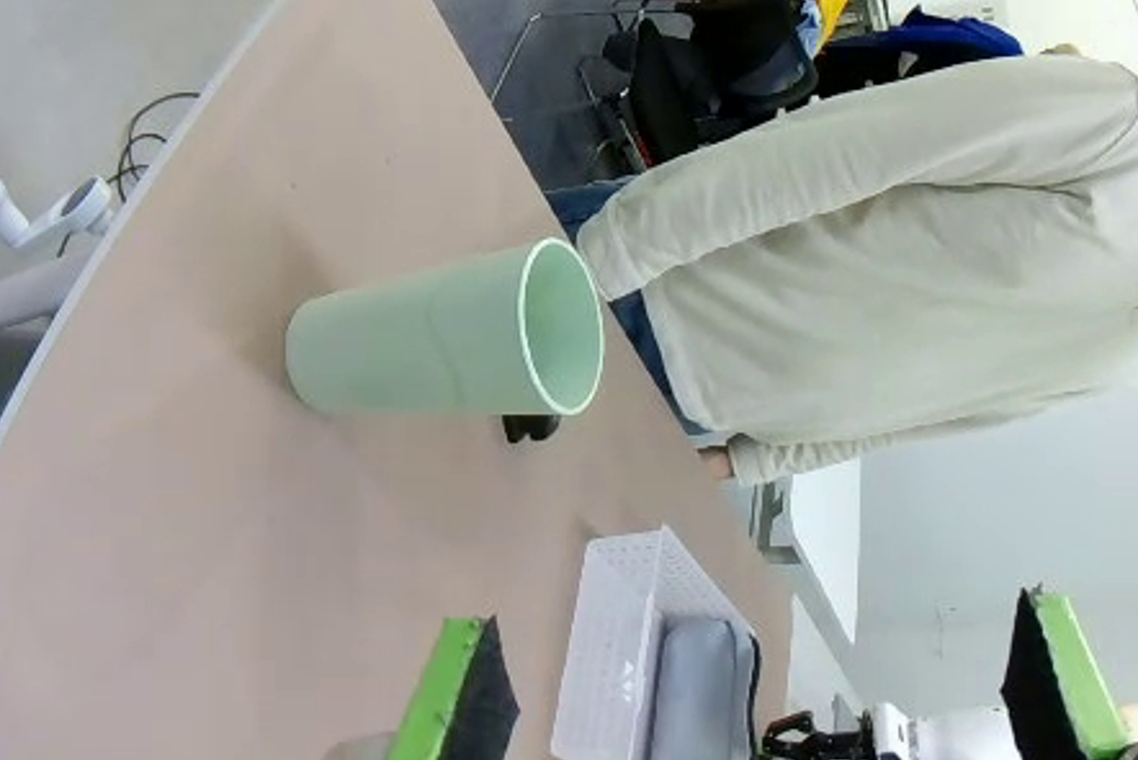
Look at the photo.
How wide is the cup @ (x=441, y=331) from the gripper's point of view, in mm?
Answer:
Roughly 73 millimetres.
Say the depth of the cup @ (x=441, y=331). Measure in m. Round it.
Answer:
Roughly 0.43 metres.
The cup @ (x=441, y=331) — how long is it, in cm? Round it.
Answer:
Roughly 18 centimetres.
